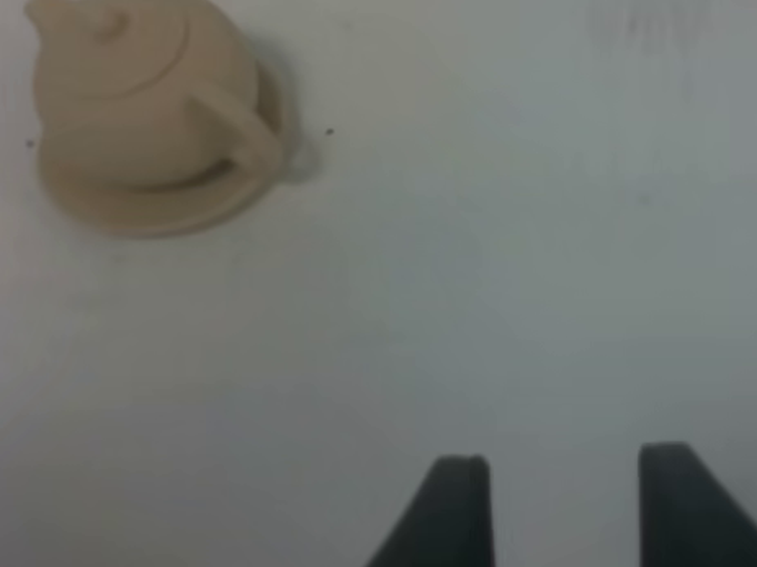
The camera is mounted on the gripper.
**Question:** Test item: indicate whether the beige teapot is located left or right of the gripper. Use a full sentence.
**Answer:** To grasp the beige teapot, the jaws have to slide left.

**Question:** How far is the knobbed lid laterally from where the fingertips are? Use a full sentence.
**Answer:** Laterally, the knobbed lid lies away from the gripper tips by 15.3 cm to the left.

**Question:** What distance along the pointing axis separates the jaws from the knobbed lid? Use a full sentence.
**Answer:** Depth-wise, along the approach, the knobbed lid lies in front of the fingers by 29.6 cm.

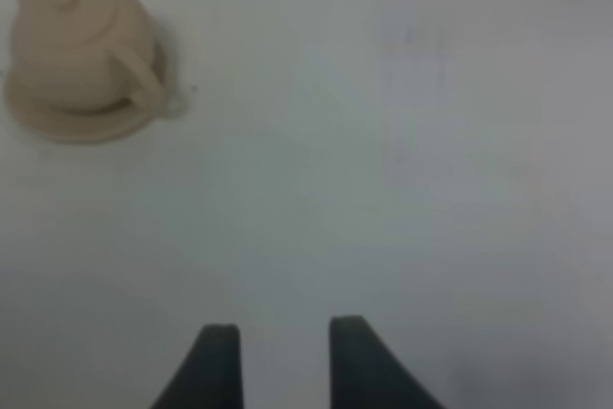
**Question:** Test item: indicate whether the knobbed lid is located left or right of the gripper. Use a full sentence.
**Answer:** To grasp the knobbed lid, the jaws have to slide left.

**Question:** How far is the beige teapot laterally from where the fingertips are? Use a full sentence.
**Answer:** Laterally, the beige teapot lies away from the gripper tips by 9.7 cm to the left.

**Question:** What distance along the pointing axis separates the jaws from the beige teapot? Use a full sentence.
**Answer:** Depth-wise, along the approach, the beige teapot lies in front of the fingers by 30.3 cm.

